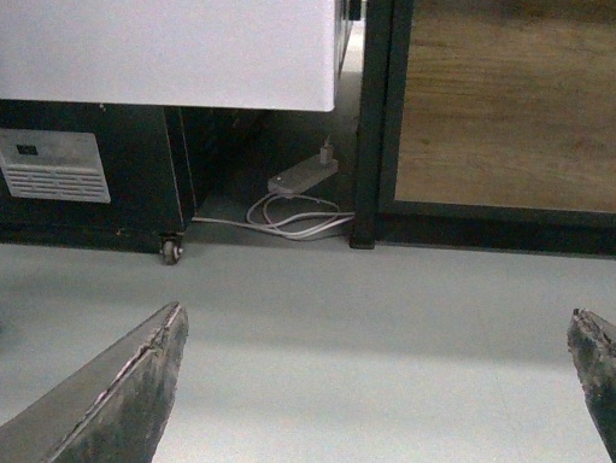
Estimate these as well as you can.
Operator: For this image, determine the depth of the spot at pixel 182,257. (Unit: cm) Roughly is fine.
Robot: 102 cm from the camera.
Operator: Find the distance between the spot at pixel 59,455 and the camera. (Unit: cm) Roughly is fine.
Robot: 6 cm from the camera.
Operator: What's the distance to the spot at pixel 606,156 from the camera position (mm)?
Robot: I'd estimate 881 mm.
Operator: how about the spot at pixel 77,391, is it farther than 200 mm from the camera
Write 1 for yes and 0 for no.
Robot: 0
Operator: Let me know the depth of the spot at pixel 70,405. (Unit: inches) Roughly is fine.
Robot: About 3 in.
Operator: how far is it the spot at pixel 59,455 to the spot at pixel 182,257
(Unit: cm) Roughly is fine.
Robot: About 98 cm apart.
